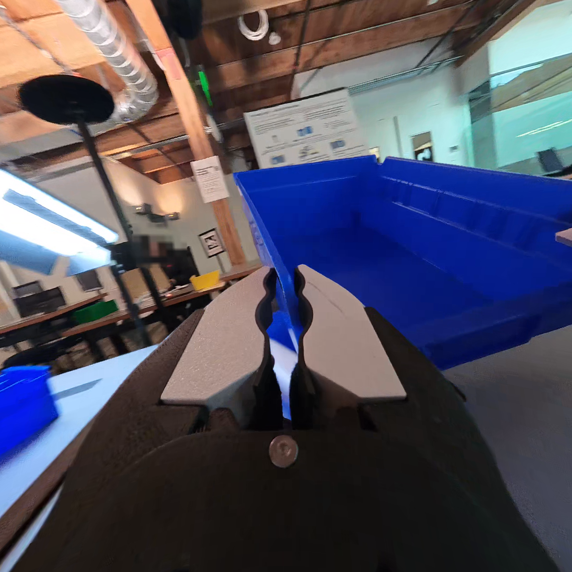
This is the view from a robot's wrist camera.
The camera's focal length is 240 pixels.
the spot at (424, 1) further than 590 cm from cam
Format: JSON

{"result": false}

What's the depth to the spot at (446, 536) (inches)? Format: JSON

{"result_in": 1.5}

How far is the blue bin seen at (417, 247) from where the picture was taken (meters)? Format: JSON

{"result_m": 0.289}

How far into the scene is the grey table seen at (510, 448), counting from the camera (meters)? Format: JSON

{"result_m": 0.243}

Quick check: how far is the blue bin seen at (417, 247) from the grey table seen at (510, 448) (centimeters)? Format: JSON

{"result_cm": 22.6}

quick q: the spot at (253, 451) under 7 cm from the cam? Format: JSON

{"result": true}

